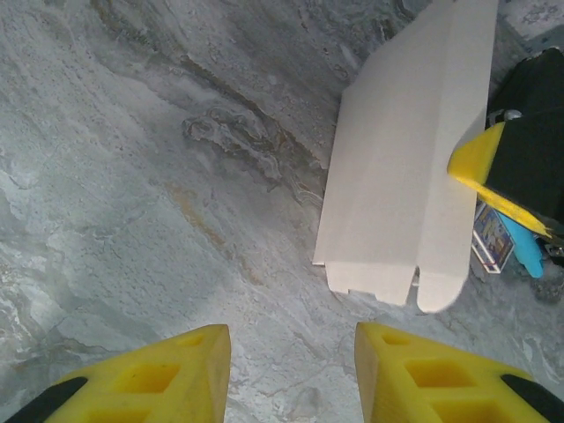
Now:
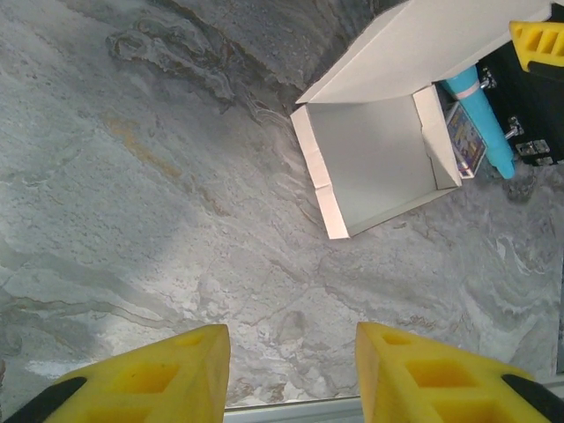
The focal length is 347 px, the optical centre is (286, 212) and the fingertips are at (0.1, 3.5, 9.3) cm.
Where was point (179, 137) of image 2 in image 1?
[228, 208]
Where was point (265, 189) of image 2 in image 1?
[298, 264]
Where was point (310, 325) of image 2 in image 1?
[324, 405]
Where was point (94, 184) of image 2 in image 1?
[150, 243]
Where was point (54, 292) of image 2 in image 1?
[97, 337]
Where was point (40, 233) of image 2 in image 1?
[97, 282]
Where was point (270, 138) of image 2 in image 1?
[309, 218]
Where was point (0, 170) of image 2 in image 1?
[78, 223]
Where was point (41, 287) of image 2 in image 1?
[88, 331]
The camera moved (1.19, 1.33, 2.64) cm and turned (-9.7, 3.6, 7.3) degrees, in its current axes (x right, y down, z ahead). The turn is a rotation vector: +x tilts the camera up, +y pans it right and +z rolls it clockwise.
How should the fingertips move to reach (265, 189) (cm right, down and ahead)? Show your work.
Same point in image 1: (298, 264)
Lens distortion: small
Without the rotation = (298, 264) rotated by (9.7, -3.6, -7.3) degrees = (279, 204)
Parallax in y = 204 - 189 = 15 px
Pixels from centre = 204 - 212 = -8 px
Depth = (focal length * move down - pixels from centre * move ahead) / parallax = (347 * 1.33 - (-8) * 2.64) / 15 = (461.51 - (-21.12)) / 15 = 482.63 / 15 = 32.2 cm
Right of the camera = (x - centre x) * depth / focal length = (265 - 286) * 32.2 / 347 = -1.9 cm
Down from the camera = (y - centre y) * depth / focal length = (189 - 212) * 32.2 / 347 = -2.1 cm
From the fingertips = (right, down, depth) - fingertips = (-1.9, -2.1, 32.2) - (0.1, 3.5, 9.3) = (-2.0, -5.6, 22.9) cm
Between the fingers? no
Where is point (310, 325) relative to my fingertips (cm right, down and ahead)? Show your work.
Same point in image 1: (324, 405)
Lens distortion: small
Without the rotation = (324, 405) rotated by (9.7, -3.6, -7.3) degrees = (319, 329)
Parallax in x = 319 - 310 = 9 px, too small to triangulate
Depth ≈ 34.8 cm
Right of the camera = (x - centre x) * depth / focal length = (310 - 286) * 34.8 / 347 = 2.4 cm
Down from the camera = (y - centre y) * depth / focal length = (325 - 212) * 34.8 / 347 = 11.3 cm
From the fingertips = (right, down, depth) - fingertips = (2.4, 11.3, 34.8) - (0.1, 3.5, 9.3) = (2.3, 7.8, 25.5) cm
Between the fingers? no
